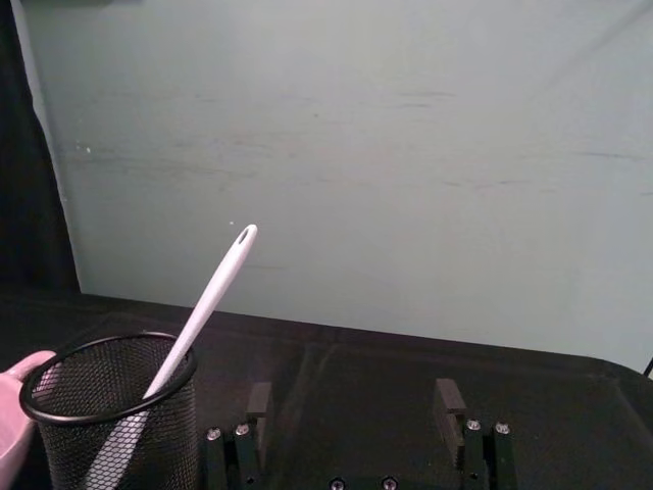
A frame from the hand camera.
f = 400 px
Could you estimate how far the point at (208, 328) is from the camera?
19.0 inches
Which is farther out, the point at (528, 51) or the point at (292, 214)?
the point at (292, 214)
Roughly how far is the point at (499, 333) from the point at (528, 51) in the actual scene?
19.6 inches
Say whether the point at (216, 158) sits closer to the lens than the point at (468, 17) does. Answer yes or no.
no
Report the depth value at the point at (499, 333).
30.4 inches
